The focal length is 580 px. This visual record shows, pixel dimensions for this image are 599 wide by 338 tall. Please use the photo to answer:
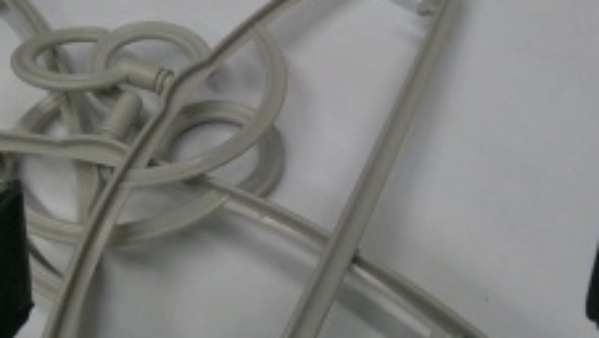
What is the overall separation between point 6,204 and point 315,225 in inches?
6.94

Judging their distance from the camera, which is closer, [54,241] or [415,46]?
[54,241]

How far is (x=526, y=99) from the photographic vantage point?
30.4 centimetres

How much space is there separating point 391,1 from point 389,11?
1.0cm

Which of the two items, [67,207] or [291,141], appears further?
[291,141]

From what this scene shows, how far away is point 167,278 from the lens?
236 millimetres

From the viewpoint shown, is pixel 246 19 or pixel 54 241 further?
pixel 246 19

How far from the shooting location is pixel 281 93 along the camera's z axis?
0.930ft

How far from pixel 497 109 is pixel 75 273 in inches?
8.50

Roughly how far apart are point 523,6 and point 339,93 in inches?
5.28

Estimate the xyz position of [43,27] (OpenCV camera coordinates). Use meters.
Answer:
(-0.149, -0.082, 0.319)

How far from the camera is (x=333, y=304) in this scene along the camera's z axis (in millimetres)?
234

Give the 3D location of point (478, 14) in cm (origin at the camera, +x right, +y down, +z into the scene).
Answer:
(10.4, -9.1, 34.4)

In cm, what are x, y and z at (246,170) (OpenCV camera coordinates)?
(-2.5, 0.0, 27.0)

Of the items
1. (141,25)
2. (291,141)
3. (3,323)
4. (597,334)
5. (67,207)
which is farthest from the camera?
(141,25)

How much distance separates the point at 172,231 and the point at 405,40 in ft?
0.57

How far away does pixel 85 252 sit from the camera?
0.23m

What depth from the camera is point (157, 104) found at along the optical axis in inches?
11.53

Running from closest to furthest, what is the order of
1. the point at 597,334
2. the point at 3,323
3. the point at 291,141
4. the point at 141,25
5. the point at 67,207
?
1. the point at 3,323
2. the point at 597,334
3. the point at 67,207
4. the point at 291,141
5. the point at 141,25

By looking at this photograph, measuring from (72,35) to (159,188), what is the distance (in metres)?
0.11

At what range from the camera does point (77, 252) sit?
225mm

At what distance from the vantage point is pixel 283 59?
0.30 meters

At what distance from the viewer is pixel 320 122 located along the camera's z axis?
290 millimetres
